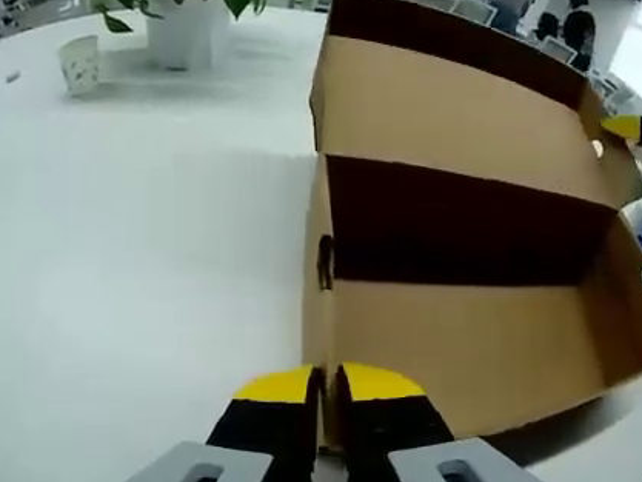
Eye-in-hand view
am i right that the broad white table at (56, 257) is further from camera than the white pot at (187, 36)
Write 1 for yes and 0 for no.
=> 0
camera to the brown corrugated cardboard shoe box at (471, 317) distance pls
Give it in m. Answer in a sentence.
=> That's 0.214 meters.
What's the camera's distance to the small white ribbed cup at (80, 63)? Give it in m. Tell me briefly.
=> 0.321 meters from the camera.
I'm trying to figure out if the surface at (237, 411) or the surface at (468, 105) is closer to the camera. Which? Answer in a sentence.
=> The nearer one is the surface at (237, 411).
